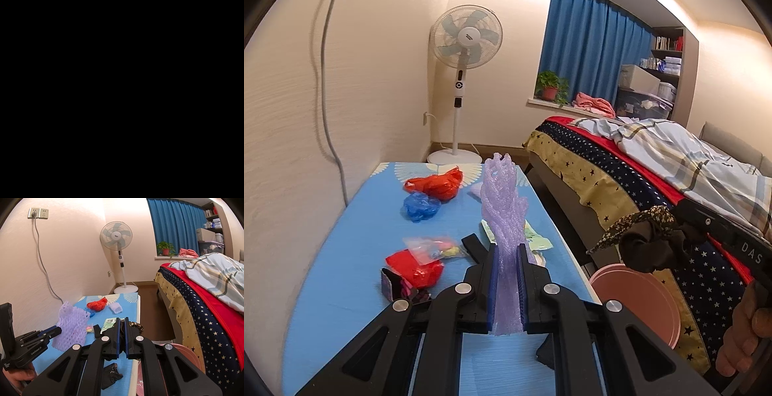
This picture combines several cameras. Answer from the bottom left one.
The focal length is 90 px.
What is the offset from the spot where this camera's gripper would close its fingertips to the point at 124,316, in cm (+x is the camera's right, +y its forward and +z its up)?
(1.3, 32.2, -5.1)

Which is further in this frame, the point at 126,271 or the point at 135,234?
the point at 126,271

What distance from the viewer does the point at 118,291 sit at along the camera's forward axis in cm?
145.8

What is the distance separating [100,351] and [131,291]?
1344 millimetres

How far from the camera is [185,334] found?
327 mm

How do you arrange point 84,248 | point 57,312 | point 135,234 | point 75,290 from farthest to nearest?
1. point 135,234
2. point 84,248
3. point 75,290
4. point 57,312

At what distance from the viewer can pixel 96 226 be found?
3.053 ft

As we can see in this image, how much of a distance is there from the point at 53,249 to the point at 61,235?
137mm

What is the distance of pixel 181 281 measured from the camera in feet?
1.494

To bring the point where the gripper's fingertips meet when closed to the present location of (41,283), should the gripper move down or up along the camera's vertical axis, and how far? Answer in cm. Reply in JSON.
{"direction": "up", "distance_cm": 11.1}

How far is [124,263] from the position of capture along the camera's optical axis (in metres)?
1.519

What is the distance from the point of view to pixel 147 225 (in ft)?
3.752

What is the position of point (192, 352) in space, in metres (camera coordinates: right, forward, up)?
(0.262, 0.231, -0.205)

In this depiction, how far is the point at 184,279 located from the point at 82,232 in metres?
0.943

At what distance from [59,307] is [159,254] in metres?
1.746

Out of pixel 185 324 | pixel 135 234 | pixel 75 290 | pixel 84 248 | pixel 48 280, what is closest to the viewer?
pixel 185 324

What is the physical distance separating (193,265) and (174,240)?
1780 mm

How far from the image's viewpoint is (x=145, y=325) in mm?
838

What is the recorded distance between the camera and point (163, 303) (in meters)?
1.084

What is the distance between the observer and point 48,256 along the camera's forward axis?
14.83 inches

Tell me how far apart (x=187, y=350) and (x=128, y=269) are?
1491mm

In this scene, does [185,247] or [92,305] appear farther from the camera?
[185,247]

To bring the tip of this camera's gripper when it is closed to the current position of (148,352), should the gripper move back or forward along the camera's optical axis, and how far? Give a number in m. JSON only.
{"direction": "back", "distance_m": 0.070}

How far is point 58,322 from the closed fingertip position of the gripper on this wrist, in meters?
0.169

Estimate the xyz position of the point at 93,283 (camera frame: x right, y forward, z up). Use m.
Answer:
(-0.299, 0.936, 0.148)

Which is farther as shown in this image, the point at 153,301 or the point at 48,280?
the point at 153,301

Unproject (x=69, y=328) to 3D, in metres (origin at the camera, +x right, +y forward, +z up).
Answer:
(-0.130, 0.200, -0.077)
